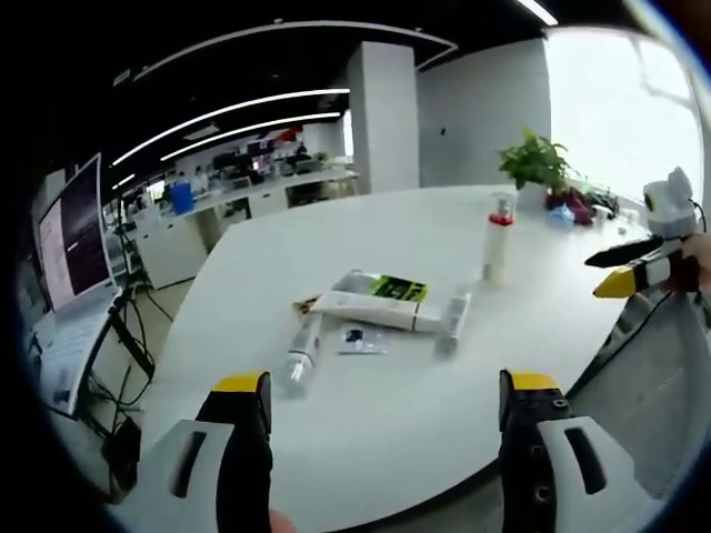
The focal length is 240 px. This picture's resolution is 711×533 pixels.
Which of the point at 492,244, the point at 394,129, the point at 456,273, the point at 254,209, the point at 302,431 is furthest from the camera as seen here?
the point at 394,129

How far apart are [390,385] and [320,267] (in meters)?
0.327

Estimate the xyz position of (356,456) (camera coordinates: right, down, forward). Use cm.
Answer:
(-2.2, 17.2, 17.1)

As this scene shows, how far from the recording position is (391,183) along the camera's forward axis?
284.3 centimetres

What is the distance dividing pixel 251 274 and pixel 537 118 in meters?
2.762

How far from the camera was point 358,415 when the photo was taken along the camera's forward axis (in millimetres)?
213

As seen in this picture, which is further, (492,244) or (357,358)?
(492,244)

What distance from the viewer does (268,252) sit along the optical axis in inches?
23.91

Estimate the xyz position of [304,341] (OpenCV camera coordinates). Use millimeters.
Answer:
(-92, 84, 275)

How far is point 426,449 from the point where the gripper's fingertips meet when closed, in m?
0.135

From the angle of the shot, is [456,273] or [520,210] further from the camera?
[520,210]

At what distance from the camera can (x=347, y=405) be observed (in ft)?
0.736

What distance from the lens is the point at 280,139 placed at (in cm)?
440.2

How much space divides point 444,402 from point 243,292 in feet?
1.391

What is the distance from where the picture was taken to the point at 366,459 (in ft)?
0.555

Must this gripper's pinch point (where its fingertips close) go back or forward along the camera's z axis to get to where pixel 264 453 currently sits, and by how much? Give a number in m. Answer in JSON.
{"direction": "back", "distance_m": 0.071}

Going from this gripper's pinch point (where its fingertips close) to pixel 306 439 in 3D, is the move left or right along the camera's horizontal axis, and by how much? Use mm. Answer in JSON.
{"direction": "left", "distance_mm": 71}

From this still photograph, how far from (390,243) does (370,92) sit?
2.548 metres

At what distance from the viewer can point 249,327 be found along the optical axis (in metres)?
0.341

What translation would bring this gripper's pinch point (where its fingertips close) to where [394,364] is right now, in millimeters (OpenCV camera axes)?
(22, 61, 148)

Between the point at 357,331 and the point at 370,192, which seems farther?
the point at 370,192

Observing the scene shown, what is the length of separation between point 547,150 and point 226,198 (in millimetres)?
2862

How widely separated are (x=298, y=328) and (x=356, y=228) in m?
0.445

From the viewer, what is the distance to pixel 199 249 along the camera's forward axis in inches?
79.49

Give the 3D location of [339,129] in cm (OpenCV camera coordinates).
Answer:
(-94.9, -347.2, 483.1)

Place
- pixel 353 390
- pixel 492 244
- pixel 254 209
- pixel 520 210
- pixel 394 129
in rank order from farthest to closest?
pixel 394 129 → pixel 254 209 → pixel 520 210 → pixel 492 244 → pixel 353 390

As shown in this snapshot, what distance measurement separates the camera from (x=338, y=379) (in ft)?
0.842
